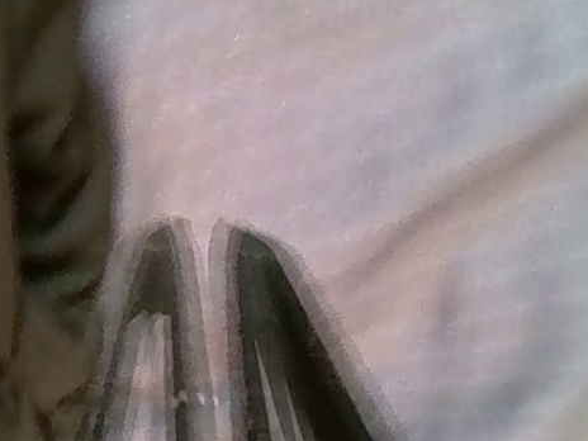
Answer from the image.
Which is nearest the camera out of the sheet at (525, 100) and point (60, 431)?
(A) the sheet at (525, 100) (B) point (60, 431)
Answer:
(A)
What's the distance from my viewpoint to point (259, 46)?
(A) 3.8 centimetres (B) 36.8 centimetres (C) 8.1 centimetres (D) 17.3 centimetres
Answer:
(D)
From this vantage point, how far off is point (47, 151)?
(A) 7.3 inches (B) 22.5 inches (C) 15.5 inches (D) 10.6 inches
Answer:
(A)
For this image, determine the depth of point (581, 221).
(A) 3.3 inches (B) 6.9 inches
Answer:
(B)
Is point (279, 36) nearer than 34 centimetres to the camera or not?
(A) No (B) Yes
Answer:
(B)
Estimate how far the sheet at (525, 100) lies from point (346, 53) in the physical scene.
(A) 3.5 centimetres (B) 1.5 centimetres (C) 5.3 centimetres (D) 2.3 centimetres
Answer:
(A)
